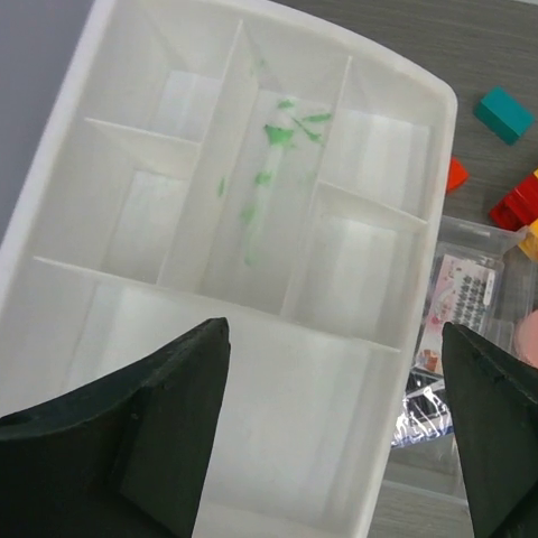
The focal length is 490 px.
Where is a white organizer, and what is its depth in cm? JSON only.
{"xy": [192, 219], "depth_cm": 21.4}
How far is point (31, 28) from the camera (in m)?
0.452
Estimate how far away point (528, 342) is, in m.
0.430
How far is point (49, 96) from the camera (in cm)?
49.5
